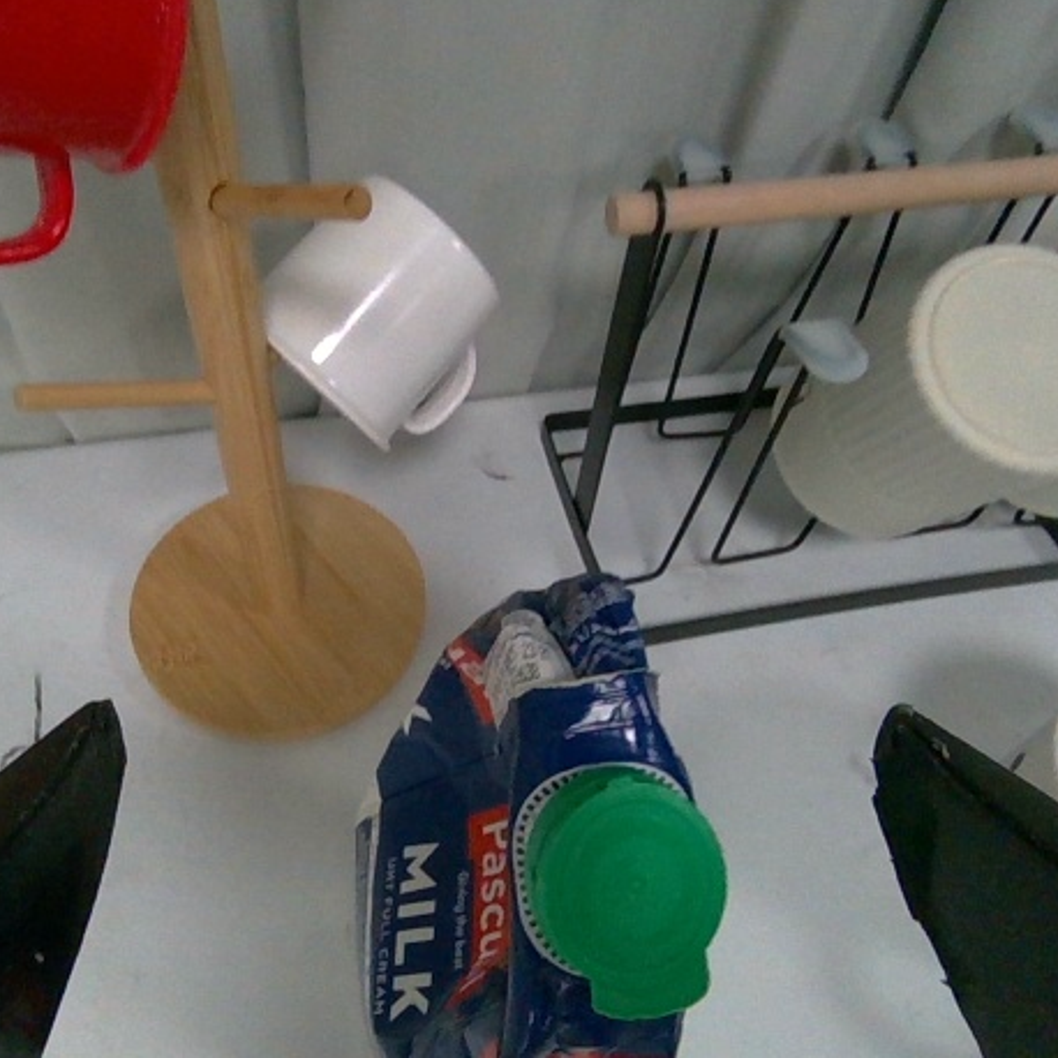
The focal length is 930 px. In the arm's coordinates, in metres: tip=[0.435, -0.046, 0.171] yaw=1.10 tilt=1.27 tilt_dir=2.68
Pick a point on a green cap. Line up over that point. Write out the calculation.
Green cap: pixel (622, 892)
Going straight down, the gripper lands at: (430, 1007)
Error right in the image ≈ 0.025 m
Error up in the image ≈ -0.002 m
Image right, in the arm's axes = (cos(yaw), sin(yaw)) = (cos(1.10), sin(1.10)) = (0.454, 0.891)
Image up, in the arm's axes = (-sin(yaw), cos(yaw)) = (-0.891, 0.454)
Move = error right × image right + error up × image up = 0.025 × (0.454, 0.891) + (-0.002) × (-0.891, 0.454) = (0.013, 0.021) m
Target = tip + move = (0.435, -0.046) + (0.013, 0.021) = (0.448, -0.025) m
Distance to move = √(0.013² + 0.021²) = 0.025 m
Lined up before the move (within 0.02 m)? 0.025 ≥ 0.02, so no
